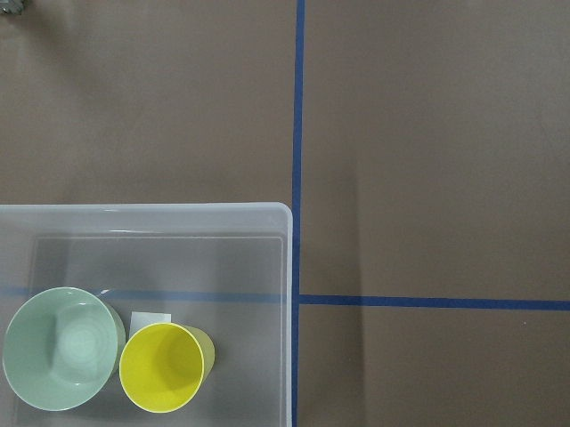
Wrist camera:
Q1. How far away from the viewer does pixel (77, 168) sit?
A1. I'd say 50.0 centimetres.

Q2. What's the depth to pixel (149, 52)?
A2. The depth is 52.6 centimetres.

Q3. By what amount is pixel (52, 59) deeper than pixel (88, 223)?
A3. Approximately 8.8 centimetres.

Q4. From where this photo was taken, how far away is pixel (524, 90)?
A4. Around 48.3 centimetres.

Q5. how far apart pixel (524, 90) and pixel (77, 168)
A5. That's roughly 53.9 centimetres.

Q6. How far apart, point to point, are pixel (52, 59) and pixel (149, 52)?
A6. That's roughly 12.9 centimetres.

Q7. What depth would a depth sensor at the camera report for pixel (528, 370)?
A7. 42.2 centimetres, roughly.

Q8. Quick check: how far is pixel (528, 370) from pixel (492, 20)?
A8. I get 40.7 centimetres.

